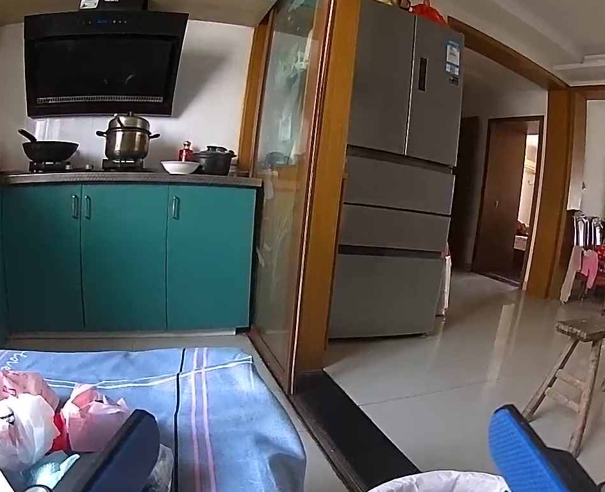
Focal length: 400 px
### Find the distance between the point at (111, 65) and the camera. [metres]
The depth is 1.81m.

### How far is the point at (375, 356) away from the point at (4, 205), in metres?
Straight line: 1.97m.

### What is the depth value of the point at (4, 205), in metres?
Roughly 1.46m.

